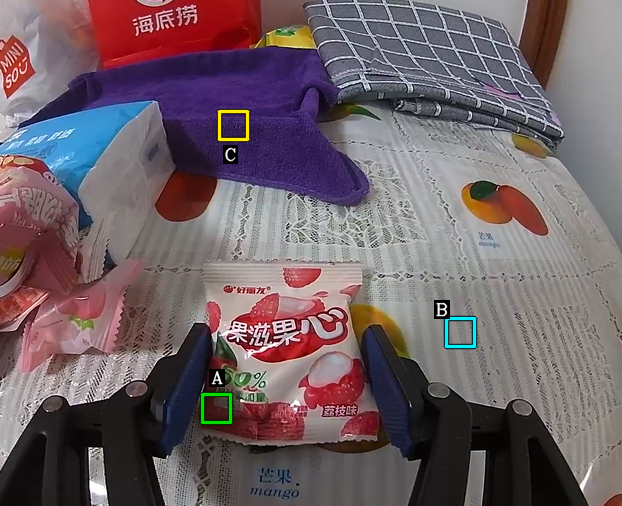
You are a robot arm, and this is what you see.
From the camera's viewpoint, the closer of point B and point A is point A.
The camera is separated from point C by 6.6 inches.
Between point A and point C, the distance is 6.0 inches.
